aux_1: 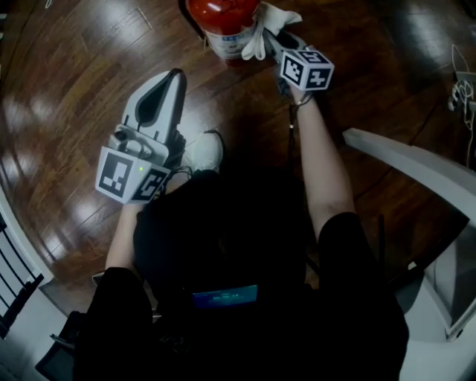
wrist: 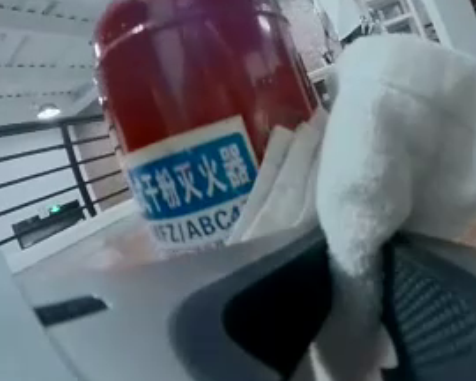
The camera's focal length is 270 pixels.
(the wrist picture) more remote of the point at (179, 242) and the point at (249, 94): the point at (179, 242)
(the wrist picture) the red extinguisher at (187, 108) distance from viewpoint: 12.8 cm
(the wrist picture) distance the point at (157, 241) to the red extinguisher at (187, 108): 7.5 cm
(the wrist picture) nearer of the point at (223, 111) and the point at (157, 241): the point at (223, 111)
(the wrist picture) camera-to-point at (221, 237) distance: 13.8 cm
